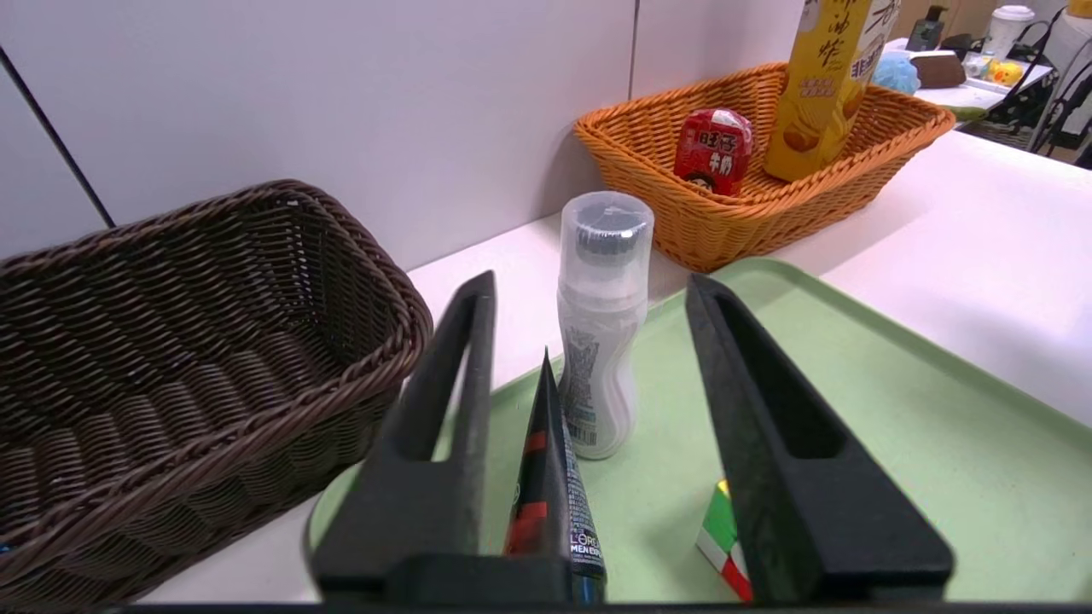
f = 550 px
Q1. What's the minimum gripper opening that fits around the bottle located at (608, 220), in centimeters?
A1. Around 3.7 centimeters, I'd say.

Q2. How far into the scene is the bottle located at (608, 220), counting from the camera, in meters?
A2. Roughly 0.231 meters from the viewpoint.

